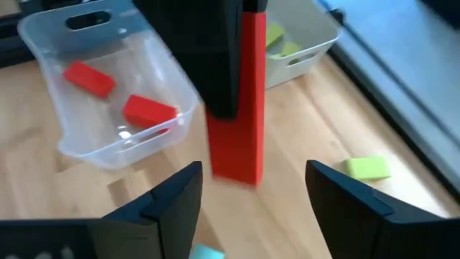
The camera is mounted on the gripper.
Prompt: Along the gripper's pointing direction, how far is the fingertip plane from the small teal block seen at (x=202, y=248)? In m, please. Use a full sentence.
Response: In the gripper's forward direction, the gap from the tips to the small teal block seen at (x=202, y=248) measures 0.096 meters.

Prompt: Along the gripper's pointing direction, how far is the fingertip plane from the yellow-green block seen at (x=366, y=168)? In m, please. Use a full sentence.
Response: In the gripper's forward direction, the gap from the tips to the yellow-green block seen at (x=366, y=168) measures 0.188 meters.

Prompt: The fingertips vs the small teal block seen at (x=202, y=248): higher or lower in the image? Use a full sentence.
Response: The fingertips are higher in the image.

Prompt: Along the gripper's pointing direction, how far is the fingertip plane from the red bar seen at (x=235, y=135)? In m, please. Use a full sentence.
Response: In the gripper's forward direction, the gap from the tips to the red bar seen at (x=235, y=135) measures 0.036 meters.

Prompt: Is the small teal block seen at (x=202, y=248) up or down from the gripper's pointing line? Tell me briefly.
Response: It's down in the gripper's frame.

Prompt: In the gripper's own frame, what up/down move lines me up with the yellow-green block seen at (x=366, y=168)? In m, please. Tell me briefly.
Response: Move 0.107 meters down.

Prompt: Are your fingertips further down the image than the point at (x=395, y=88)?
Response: Yes.

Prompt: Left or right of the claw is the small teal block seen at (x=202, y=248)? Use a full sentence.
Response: Relative to my fingers, the small teal block seen at (x=202, y=248) is on my left.

